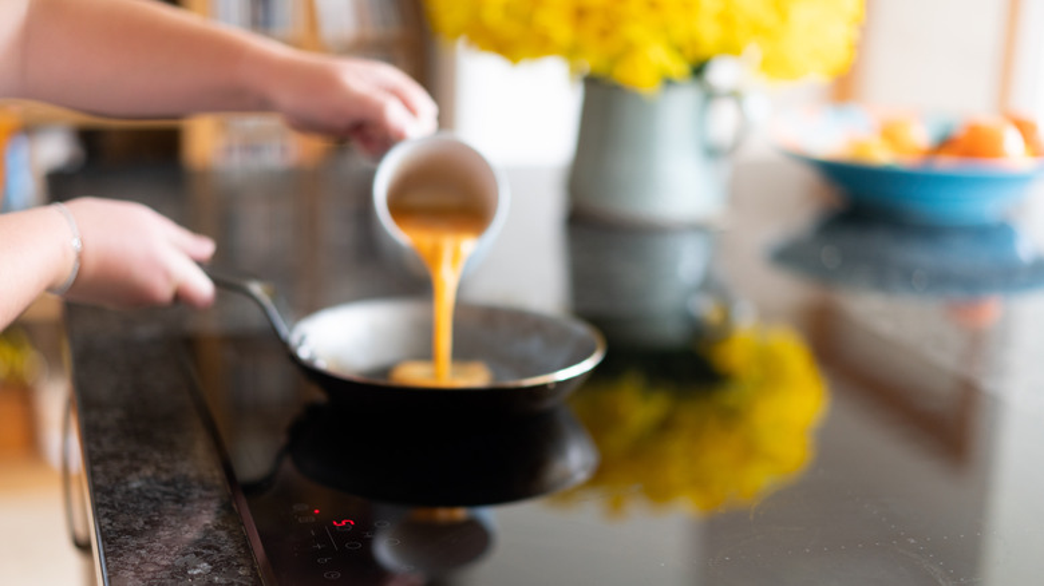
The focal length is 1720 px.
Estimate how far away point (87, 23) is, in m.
1.352
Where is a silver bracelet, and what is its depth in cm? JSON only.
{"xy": [75, 249], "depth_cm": 113.9}
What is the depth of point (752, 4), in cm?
162.8
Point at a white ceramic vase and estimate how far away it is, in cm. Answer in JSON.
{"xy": [651, 155], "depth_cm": 179.8}
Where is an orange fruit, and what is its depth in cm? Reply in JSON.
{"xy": [985, 139], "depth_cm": 186.0}
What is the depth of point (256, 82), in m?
1.392
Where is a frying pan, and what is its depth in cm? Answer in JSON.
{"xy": [406, 335], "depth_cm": 139.3}
